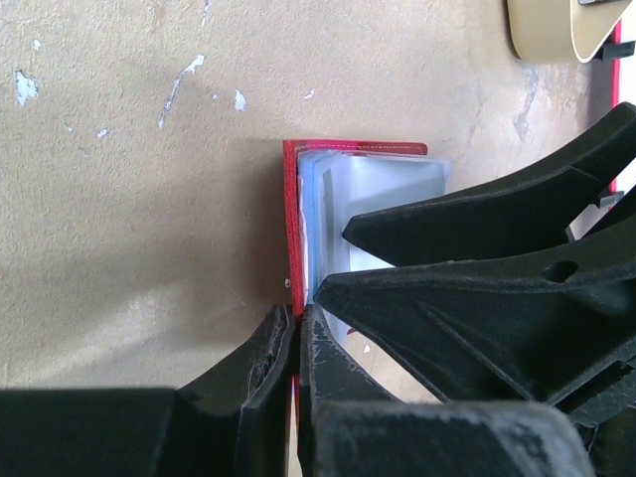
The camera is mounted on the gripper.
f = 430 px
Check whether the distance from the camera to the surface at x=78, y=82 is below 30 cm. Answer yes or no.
Yes
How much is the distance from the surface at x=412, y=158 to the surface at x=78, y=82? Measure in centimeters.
It comes to 15.6 cm.
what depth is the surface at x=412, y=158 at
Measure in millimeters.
Estimated at 226 mm.
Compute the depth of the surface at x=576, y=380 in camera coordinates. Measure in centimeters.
Close to 12.0 cm.
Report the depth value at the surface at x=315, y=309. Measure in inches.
The camera is 5.3 in from the surface at x=315, y=309.
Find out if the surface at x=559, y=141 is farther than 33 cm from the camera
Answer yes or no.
Yes
